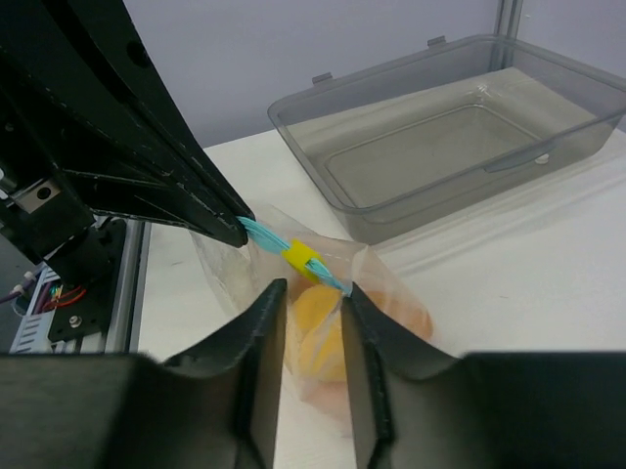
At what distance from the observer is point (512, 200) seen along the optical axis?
1.602 ft

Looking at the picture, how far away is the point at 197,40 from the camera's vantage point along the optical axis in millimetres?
616

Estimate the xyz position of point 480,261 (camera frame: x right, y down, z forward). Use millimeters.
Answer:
(185, 26, 431)

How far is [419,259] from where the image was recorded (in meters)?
0.446

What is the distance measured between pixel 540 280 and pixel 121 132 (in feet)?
1.353

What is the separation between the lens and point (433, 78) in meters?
0.665

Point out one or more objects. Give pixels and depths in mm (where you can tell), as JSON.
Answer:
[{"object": "yellow slider", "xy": [301, 259], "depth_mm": 133}, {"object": "fake food", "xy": [318, 327]}]

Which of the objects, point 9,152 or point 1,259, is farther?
point 1,259

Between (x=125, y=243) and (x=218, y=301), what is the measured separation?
190 millimetres

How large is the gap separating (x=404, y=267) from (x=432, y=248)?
44mm

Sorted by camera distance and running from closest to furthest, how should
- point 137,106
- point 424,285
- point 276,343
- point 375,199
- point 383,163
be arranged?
point 276,343 < point 137,106 < point 424,285 < point 375,199 < point 383,163

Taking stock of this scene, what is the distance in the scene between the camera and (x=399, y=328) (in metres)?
0.095

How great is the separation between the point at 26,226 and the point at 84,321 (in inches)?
4.97

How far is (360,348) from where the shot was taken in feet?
0.318

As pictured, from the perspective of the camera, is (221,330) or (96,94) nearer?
(221,330)

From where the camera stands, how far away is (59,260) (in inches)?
17.68

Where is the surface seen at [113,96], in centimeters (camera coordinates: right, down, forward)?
(-7.3, -5.1, 13.6)

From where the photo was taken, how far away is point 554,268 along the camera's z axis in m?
0.408
